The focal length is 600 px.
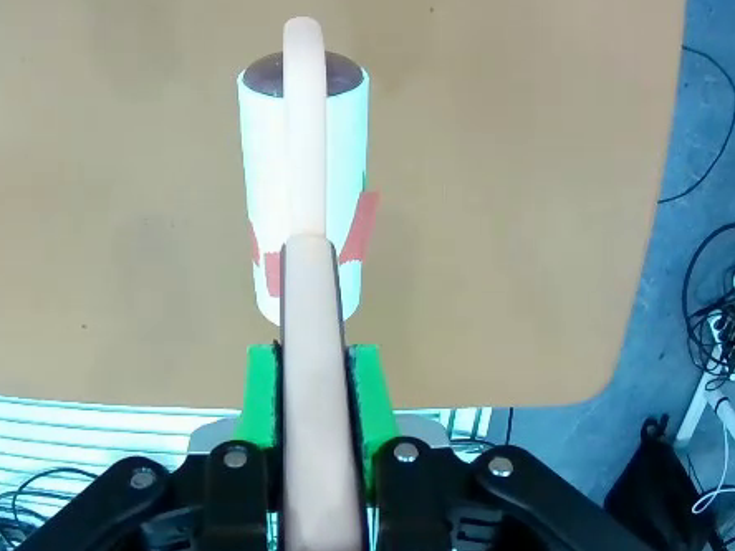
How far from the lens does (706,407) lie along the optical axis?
5.465 ft

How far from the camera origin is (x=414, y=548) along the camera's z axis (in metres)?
0.091

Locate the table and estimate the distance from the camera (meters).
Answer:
[42,90], 0.362 meters

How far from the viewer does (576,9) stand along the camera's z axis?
0.367m

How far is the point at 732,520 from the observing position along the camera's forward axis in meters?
1.951

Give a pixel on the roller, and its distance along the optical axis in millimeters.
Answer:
[303, 171], 170 millimeters

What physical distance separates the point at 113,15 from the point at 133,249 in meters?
0.170

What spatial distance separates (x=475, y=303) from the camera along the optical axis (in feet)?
1.524

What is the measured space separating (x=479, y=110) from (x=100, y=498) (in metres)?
0.359

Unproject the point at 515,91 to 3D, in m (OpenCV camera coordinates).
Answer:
(0.103, -0.125, 0.391)

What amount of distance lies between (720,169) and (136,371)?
55.14 inches

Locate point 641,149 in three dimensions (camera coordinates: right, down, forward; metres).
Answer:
(0.210, -0.093, 0.419)

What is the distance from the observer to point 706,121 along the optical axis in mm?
1243

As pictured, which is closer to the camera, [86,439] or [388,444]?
[388,444]

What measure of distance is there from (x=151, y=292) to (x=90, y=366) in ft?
0.321

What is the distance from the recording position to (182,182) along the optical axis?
15.84 inches

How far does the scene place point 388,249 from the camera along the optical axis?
0.437 metres

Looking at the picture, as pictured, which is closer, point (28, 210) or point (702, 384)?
point (28, 210)

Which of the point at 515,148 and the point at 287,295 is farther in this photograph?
the point at 515,148
